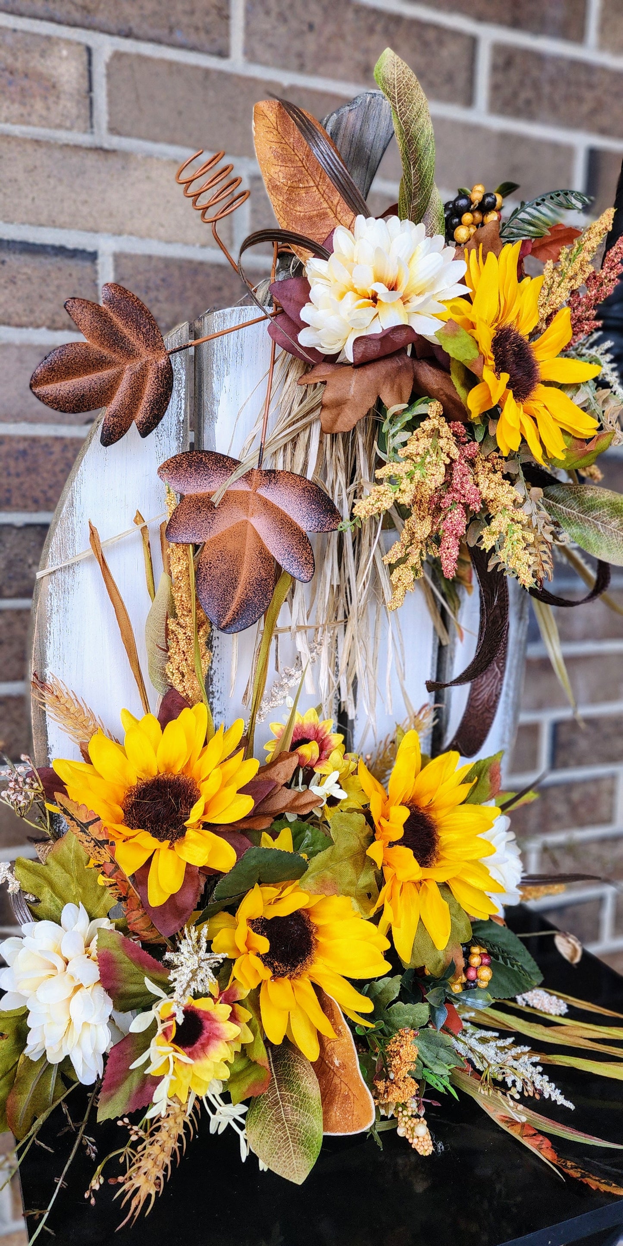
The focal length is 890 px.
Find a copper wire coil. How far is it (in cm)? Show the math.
Location: (212, 185)
Edge pixels: (188, 157), (232, 211)
Size in pixels = √((232 − 188)² + (211 − 157)²) = 70 px
True size ≈ 3.7 cm
Distance from the camera = focal length × true size ÷ size in pixels = 890 × 3.7 ÷ 70 = 47.0 cm
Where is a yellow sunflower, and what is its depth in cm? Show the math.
Location: (429, 844)
Edge pixels: (416, 732), (436, 946)
Size in pixels = √((436 − 416)² + (946 − 732)²) = 215 px
True size ≈ 12.0 cm
Distance from the camera = focal length × true size ÷ size in pixels = 890 × 12.0 ÷ 215 = 49.7 cm
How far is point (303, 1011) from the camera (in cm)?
45.2
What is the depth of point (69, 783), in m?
0.454
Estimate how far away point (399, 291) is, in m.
0.449
